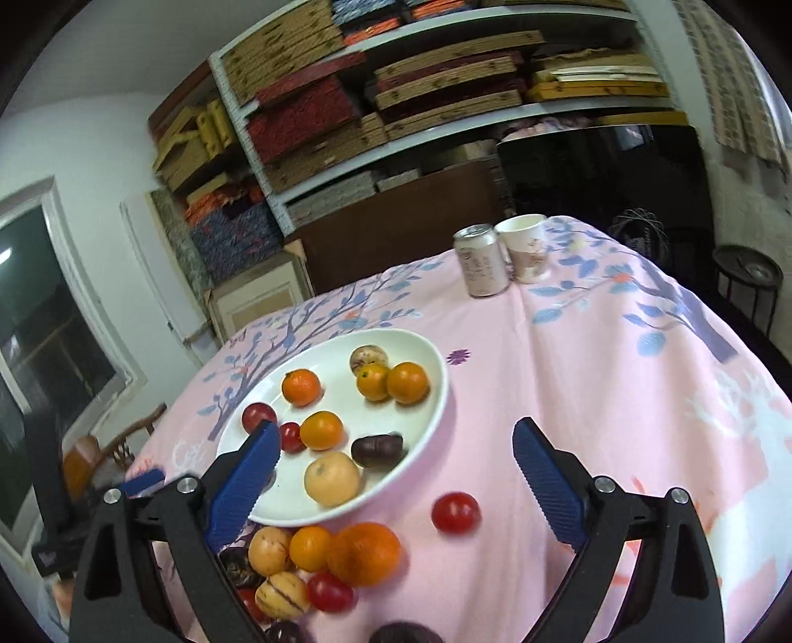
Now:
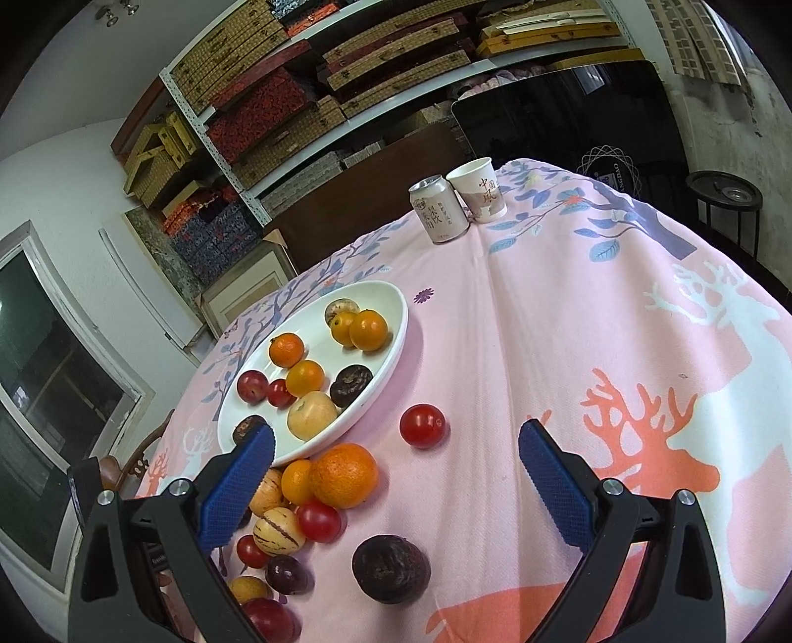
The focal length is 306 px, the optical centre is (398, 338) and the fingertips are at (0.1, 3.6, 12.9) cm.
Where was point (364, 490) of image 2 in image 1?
[384, 572]
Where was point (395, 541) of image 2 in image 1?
[418, 631]
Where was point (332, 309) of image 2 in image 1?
[360, 355]
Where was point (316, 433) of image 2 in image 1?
[337, 502]
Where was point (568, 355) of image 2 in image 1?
[610, 459]
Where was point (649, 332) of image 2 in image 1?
[685, 441]
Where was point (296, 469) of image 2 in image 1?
[309, 536]
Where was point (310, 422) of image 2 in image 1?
[331, 489]
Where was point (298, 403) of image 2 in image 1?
[314, 461]
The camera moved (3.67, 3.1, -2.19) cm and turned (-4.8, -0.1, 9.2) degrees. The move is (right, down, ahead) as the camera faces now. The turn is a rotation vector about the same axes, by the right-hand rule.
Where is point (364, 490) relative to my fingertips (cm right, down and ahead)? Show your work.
Match in image 1: (384, 572)
Lens distortion: too large to triangulate
Estimated depth ≈ 17.1 cm
Right of the camera ≈ -2.1 cm
Down from the camera ≈ 9.4 cm
Offset = (right, down, depth) - fingertips = (-2.1, 9.4, 17.1) - (0.1, 3.6, 12.9) = (-2.2, 5.8, 4.2) cm
Would the fingertips close on that exact spot? no
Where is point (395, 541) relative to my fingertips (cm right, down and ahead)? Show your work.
Match in image 1: (418, 631)
Lens distortion: too large to triangulate
Estimated depth ≈ 13.6 cm
Right of the camera ≈ -0.2 cm
Down from the camera ≈ 10.8 cm
Offset = (right, down, depth) - fingertips = (-0.2, 10.8, 13.6) - (0.1, 3.6, 12.9) = (-0.3, 7.2, 0.7) cm
Would the fingertips close on that exact spot? no
